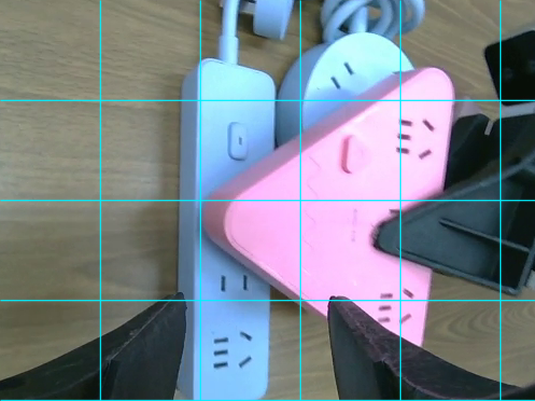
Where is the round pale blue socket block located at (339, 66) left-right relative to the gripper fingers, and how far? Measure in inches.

1.7 in right.

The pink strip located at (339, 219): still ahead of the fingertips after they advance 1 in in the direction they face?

Yes.

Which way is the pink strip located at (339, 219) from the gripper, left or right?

Right.

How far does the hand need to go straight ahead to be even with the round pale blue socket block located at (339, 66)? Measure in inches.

5.8 in.

